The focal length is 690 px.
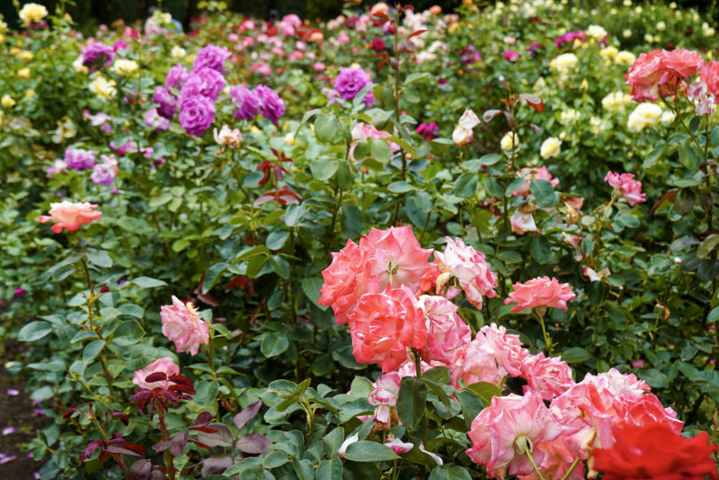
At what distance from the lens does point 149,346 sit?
4.66 ft

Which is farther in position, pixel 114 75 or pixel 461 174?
pixel 114 75

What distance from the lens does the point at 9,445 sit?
2449 mm

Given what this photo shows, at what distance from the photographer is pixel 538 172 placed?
1.59m

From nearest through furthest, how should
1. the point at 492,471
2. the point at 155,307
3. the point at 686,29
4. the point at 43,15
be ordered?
the point at 492,471 → the point at 155,307 → the point at 43,15 → the point at 686,29

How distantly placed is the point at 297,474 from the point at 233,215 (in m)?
0.94

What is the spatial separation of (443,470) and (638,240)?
2111 millimetres

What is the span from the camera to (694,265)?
151 cm

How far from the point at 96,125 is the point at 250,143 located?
860 mm

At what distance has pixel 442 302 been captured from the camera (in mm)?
882

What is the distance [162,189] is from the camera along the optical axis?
2181 millimetres

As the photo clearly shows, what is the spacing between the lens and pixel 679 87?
59.6 inches

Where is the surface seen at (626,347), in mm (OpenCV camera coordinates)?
(609, 245, 1585)

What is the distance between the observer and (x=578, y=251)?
65.9 inches

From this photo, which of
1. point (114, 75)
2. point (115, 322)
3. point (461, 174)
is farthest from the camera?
point (114, 75)

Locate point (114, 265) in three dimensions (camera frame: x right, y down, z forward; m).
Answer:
(-0.78, 0.08, 2.17)

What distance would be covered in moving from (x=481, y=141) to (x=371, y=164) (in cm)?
285

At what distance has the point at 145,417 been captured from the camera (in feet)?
5.03

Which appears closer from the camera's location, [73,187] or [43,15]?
[73,187]

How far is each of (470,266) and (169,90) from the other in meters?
1.58

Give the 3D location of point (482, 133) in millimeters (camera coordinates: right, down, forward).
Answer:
(684, -594, 3856)

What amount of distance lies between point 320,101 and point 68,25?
227cm

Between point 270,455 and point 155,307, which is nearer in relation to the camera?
point 270,455
